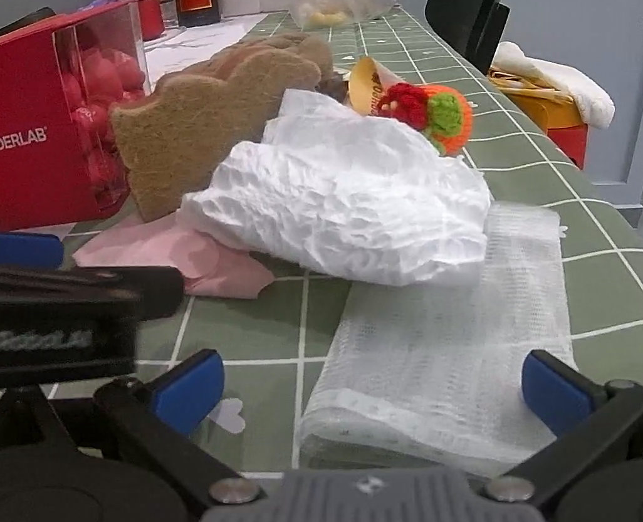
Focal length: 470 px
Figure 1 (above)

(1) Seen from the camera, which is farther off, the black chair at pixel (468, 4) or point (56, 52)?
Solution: The black chair at pixel (468, 4)
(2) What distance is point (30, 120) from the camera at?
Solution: Around 8.7 inches
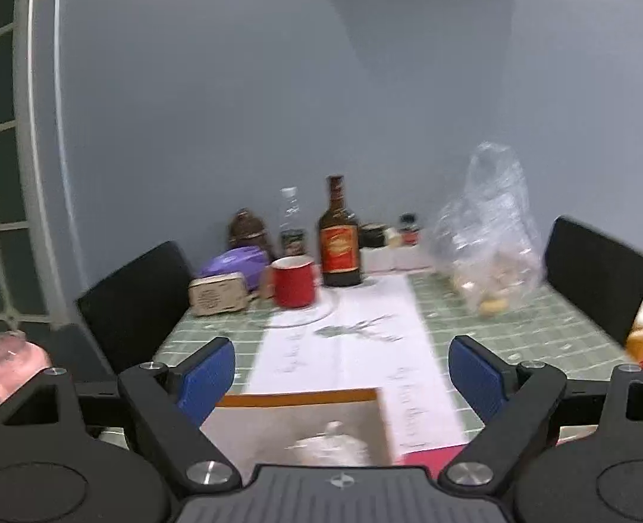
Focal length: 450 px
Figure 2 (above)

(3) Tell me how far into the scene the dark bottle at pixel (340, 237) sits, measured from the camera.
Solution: Around 39.1 inches
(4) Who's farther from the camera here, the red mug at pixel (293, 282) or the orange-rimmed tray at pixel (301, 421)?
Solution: The red mug
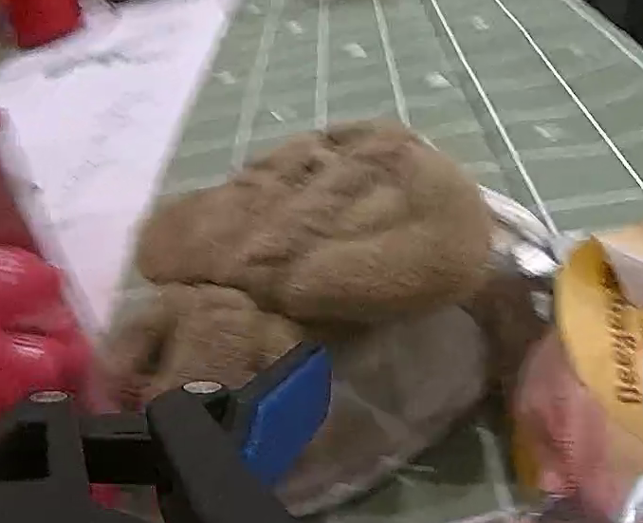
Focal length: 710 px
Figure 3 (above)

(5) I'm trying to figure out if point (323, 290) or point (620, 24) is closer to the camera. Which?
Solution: Point (323, 290)
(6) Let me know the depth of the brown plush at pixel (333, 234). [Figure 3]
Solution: Around 8.2 inches
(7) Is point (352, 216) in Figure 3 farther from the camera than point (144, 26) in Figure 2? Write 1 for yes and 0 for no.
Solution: 0
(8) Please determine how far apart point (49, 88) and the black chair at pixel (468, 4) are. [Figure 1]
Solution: Around 24.8 inches
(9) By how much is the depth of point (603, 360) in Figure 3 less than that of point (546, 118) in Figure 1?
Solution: 27.6 inches
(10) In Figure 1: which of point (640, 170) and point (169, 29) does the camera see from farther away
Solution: Point (640, 170)
